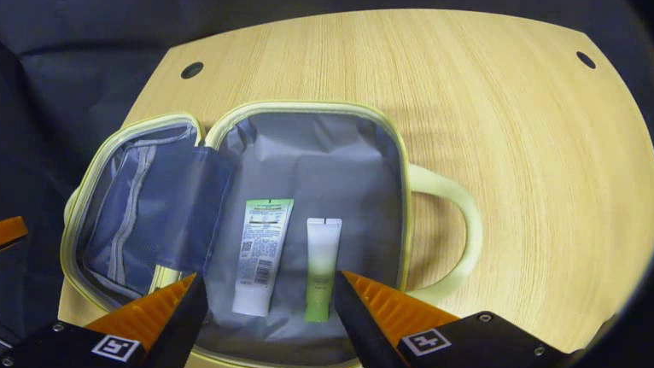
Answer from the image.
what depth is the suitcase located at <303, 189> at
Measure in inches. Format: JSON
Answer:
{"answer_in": 12.3}
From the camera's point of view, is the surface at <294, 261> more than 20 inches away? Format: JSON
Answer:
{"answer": false}
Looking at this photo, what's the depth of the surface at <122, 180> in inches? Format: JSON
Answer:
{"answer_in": 12.7}
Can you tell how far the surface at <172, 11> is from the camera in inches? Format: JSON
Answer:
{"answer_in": 16.3}
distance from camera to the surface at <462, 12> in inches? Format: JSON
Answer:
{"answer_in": 16.9}
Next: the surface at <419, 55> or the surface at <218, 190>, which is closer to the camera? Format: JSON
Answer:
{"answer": "surface at <218, 190>"}
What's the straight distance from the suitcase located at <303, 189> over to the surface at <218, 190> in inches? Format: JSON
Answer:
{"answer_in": 3.8}
